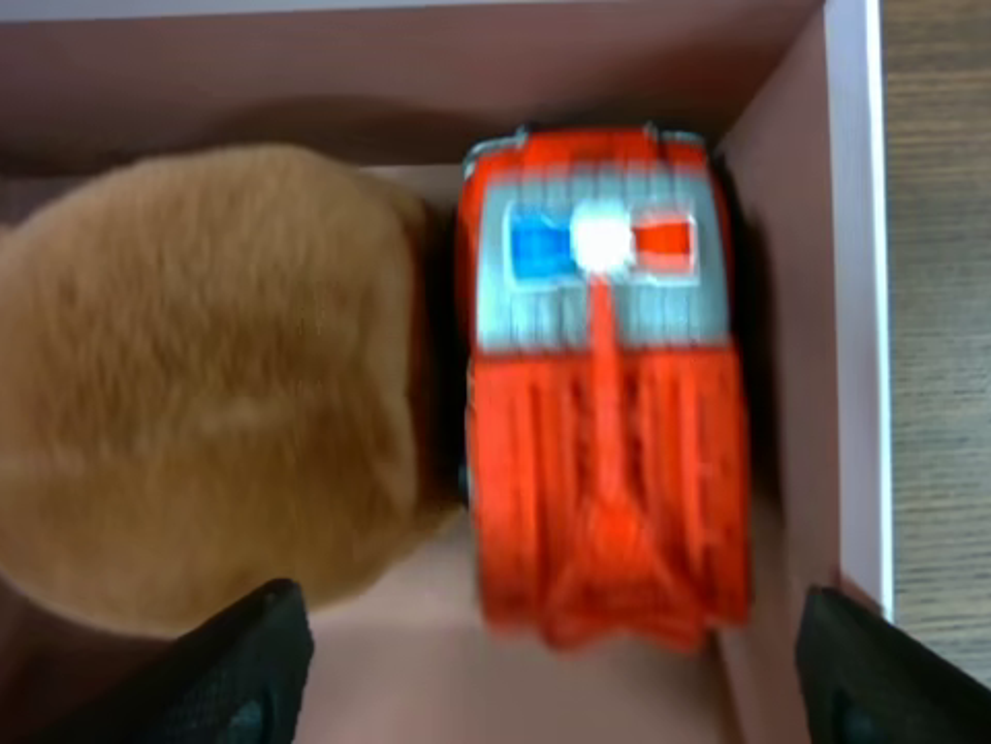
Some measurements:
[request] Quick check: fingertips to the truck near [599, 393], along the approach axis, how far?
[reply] 2.5 cm
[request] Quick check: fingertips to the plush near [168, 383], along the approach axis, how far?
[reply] 1.9 cm
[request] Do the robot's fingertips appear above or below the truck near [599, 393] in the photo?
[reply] Below
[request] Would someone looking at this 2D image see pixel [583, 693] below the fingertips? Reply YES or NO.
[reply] YES
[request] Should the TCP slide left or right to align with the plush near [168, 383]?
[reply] Left
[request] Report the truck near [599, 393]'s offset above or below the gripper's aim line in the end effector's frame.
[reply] Up 2.3 cm
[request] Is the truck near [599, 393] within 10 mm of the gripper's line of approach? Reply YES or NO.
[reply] NO
